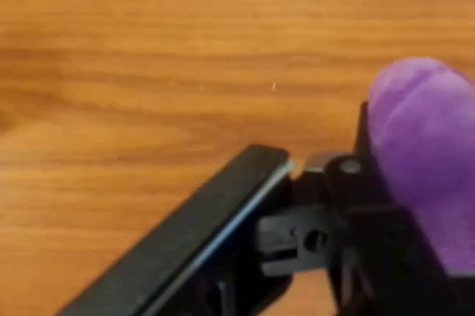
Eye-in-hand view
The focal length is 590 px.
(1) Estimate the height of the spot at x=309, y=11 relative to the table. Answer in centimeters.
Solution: 0.0 centimetres.
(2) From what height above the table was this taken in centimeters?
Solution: 25.2 centimetres.
